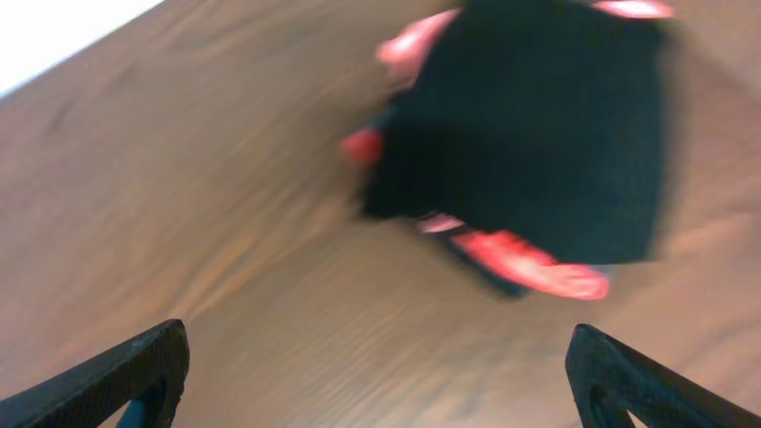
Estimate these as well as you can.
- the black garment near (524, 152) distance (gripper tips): 256mm
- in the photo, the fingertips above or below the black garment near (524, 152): below
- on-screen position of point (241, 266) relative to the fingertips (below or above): above
